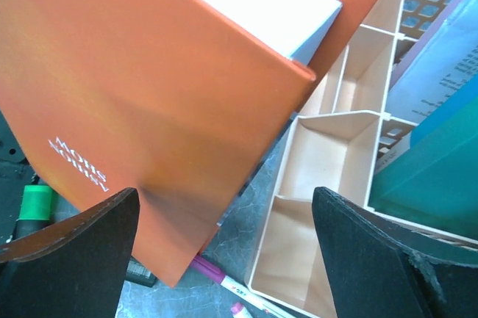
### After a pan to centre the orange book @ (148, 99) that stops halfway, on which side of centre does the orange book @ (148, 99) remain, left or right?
Left.

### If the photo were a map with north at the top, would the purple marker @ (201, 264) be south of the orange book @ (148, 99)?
Yes.

